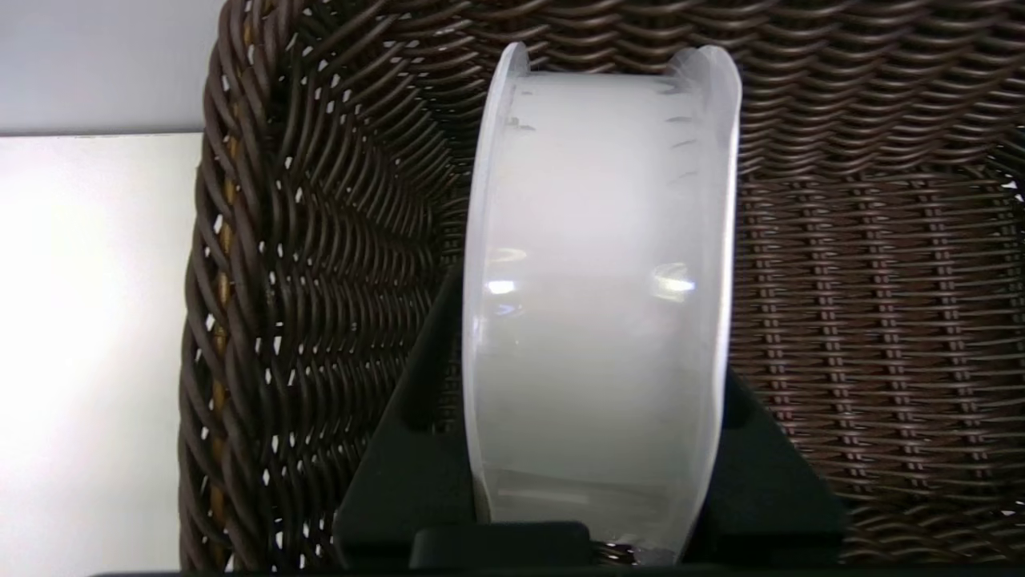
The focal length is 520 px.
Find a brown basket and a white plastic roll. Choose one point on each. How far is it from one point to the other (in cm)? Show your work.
Brown basket: pixel (881, 293), depth ≈ 20.1 cm
White plastic roll: pixel (599, 233), depth ≈ 7.5 cm
Offset across the image ≈ 13.3 cm
Depth offset = 20.1 − 7.5 = 12.6 cm
Straight-line distance = √(offset across the image² + depth offset²) = √(13.3² + 12.6²) = 18.3 cm
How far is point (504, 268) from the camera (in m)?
0.074
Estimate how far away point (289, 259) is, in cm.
13.2
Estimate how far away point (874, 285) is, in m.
0.201
